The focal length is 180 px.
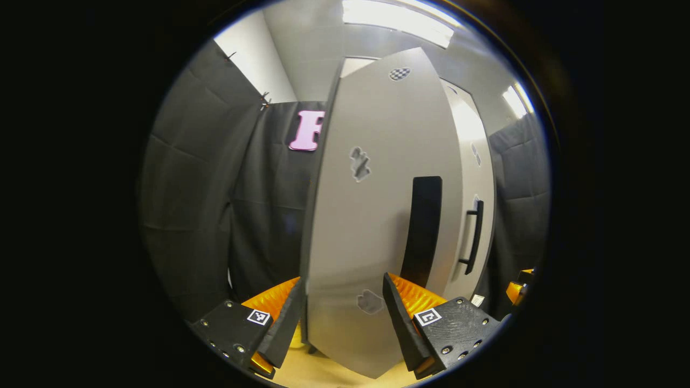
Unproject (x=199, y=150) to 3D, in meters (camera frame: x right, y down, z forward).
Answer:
(-0.851, -0.315, 0.716)

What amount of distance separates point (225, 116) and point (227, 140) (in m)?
0.20

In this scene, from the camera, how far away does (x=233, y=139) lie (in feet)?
3.24

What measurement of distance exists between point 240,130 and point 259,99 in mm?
394

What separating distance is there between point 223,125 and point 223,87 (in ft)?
1.09

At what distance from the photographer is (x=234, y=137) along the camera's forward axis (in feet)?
3.25

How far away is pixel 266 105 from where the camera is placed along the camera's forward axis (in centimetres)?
117.3

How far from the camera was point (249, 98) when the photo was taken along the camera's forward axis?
40.23 inches

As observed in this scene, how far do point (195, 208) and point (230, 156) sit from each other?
1.604ft

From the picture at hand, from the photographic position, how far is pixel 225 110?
0.82 metres

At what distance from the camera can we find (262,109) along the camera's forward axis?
1173mm

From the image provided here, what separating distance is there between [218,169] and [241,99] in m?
0.64

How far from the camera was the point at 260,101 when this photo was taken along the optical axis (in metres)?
1.15

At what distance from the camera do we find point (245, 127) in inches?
42.26

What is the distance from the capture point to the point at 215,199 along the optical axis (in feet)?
2.94

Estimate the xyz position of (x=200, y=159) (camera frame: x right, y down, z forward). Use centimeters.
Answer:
(-85.3, -25.2, 74.3)

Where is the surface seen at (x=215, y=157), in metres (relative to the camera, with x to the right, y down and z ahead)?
(-0.828, -0.288, 0.861)
